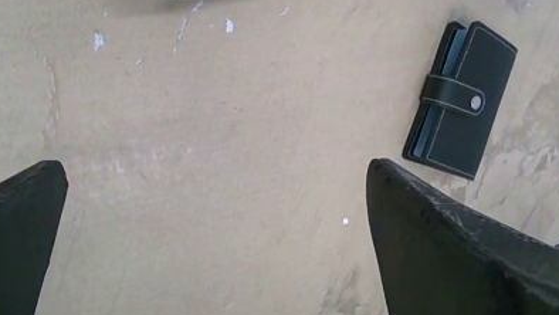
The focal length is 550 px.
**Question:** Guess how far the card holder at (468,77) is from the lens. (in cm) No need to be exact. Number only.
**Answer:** 38

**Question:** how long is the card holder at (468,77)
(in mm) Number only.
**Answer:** 106

